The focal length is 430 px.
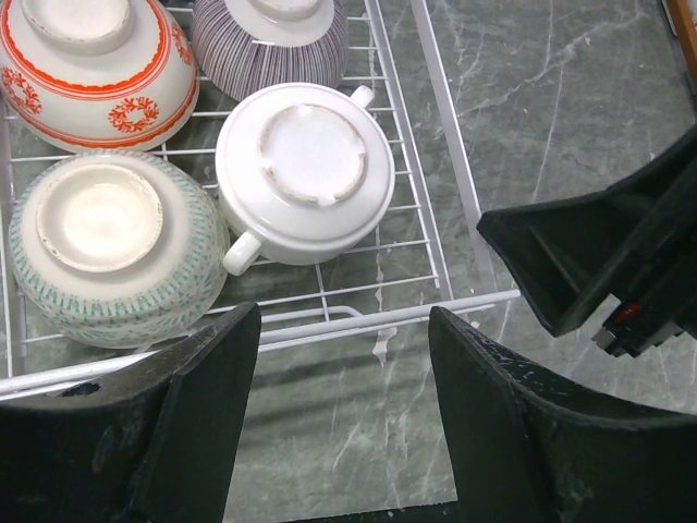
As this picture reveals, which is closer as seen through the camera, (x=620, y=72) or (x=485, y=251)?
(x=485, y=251)

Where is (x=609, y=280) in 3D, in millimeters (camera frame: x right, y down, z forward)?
(103, 6, 166)

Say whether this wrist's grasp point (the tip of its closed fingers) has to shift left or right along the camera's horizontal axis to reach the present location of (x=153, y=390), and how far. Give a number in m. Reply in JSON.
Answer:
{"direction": "left", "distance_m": 0.036}

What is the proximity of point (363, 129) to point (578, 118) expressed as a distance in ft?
0.997

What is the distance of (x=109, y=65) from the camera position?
22.4 centimetres

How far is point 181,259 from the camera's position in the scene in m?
0.213

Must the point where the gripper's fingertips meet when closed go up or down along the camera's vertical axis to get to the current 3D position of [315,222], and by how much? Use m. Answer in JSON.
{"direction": "up", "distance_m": 0.042}

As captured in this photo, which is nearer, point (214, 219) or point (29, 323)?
point (214, 219)

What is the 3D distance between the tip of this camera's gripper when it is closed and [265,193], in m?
0.109

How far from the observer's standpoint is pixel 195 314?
24.2 centimetres

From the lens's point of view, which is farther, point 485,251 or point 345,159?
point 485,251

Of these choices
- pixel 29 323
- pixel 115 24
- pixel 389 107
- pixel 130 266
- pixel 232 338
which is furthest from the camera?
pixel 389 107

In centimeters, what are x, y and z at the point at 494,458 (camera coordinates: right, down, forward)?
(3.0, 3.9, 8.5)

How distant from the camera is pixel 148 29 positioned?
0.235 metres

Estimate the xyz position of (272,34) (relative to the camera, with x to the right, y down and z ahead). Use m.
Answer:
(-0.045, -0.139, 0.257)

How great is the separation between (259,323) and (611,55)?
0.529 meters

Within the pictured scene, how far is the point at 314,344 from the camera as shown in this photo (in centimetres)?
31.6

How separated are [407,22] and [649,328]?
1.173ft

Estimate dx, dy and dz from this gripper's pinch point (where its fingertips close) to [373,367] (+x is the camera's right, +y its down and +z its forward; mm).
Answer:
(18, 60, 176)

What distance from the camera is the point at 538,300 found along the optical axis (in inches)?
7.90

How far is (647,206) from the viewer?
6.22 inches

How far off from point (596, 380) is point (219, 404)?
380 millimetres

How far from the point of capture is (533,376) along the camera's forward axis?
0.087 metres

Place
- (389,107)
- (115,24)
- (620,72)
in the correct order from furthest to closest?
1. (620,72)
2. (389,107)
3. (115,24)

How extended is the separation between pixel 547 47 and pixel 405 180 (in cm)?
24.3

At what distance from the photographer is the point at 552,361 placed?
371 mm

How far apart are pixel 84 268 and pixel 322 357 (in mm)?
176
